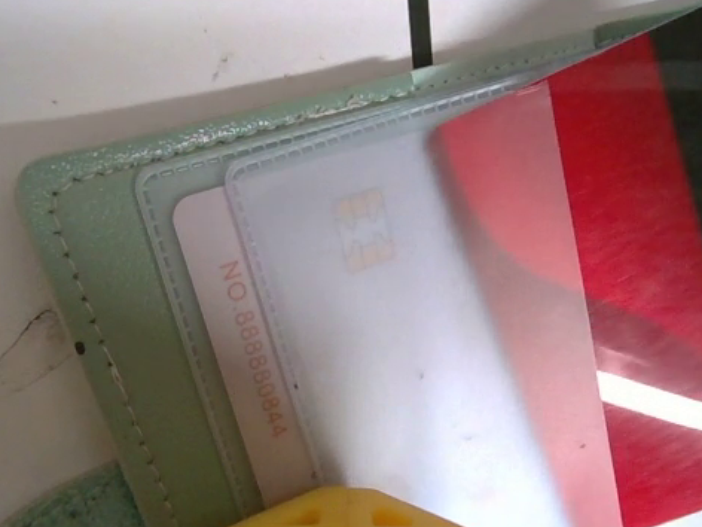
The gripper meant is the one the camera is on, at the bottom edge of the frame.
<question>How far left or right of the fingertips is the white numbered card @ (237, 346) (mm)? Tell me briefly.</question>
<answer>Should be 16 millimeters to the left.</answer>
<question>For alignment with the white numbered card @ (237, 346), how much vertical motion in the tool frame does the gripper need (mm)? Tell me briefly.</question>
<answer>Offset is 29 millimeters up.</answer>
